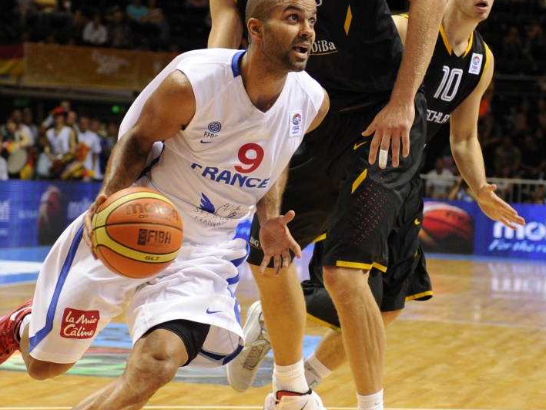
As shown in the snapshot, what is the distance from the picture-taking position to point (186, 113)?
4076 mm

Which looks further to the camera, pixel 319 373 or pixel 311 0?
pixel 319 373

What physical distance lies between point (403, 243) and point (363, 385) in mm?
827

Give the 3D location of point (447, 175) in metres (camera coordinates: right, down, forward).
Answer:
(2.89, -0.49, 21.40)

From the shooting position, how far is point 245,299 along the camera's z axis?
36.5 feet

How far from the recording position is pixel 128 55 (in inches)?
886

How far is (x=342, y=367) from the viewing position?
7604 millimetres

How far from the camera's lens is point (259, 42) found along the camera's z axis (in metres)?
4.05

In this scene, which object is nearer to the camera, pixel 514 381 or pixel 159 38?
pixel 514 381

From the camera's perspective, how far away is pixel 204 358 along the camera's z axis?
13.5 ft

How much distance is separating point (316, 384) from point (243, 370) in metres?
0.54

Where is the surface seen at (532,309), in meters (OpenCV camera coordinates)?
(2.40, 0.96, 11.97)

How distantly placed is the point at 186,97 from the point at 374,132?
75 cm

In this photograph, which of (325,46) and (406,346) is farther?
(406,346)

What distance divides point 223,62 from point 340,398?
9.02 ft

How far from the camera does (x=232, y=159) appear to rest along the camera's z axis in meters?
4.17

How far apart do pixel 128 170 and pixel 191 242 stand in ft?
1.02

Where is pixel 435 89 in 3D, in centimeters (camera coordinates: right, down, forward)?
(69, -49, 551)

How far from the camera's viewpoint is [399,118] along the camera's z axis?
4.38 m

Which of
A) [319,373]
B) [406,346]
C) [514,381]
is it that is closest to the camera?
[319,373]

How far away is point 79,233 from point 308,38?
93 centimetres

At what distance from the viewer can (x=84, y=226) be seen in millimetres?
3932

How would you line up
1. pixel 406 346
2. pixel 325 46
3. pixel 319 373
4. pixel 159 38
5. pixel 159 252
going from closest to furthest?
pixel 159 252 → pixel 325 46 → pixel 319 373 → pixel 406 346 → pixel 159 38
